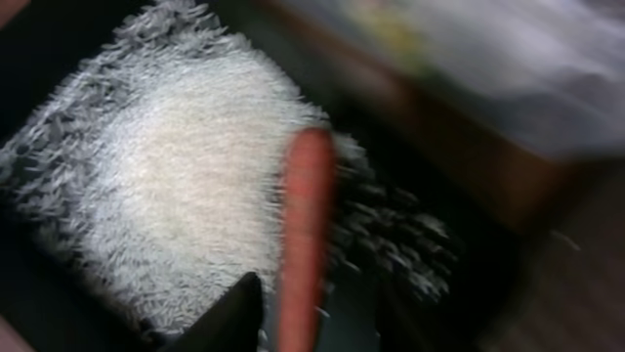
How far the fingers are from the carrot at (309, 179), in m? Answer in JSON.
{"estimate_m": 0.072}
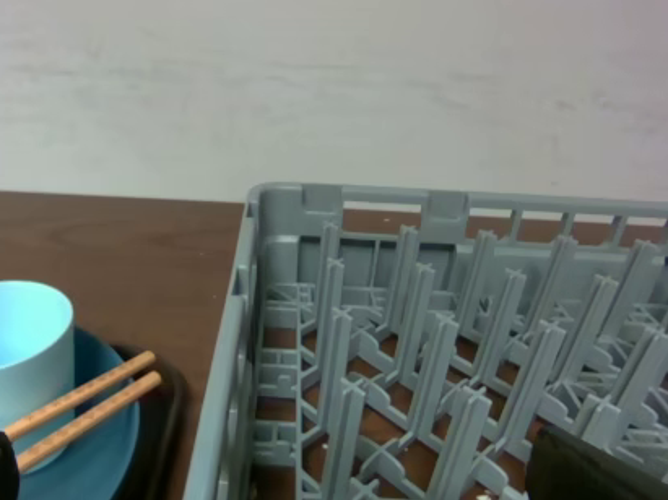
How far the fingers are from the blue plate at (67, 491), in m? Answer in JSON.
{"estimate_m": 0.219}
